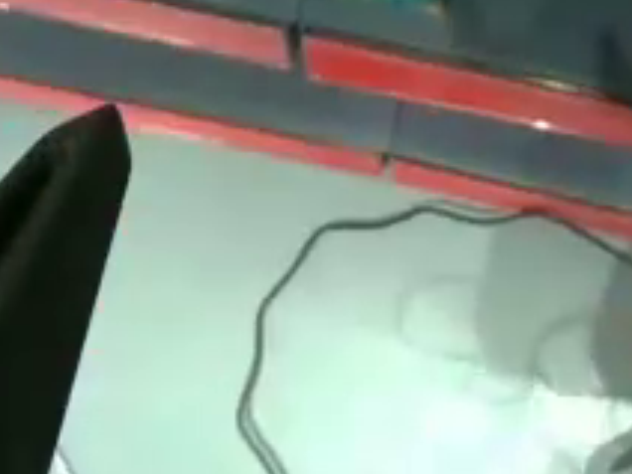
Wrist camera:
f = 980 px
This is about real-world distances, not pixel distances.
Going straight from point (x=266, y=10) to point (x=275, y=418) covers sixty-eight centimetres.
From where the picture was taken, point (x=275, y=418) is about one hundred twenty-three centimetres away.
Along the camera's viewing axis, point (x=535, y=314) is one hundred twelve centimetres out.
The distance from the camera to point (x=90, y=189) is twelve centimetres.
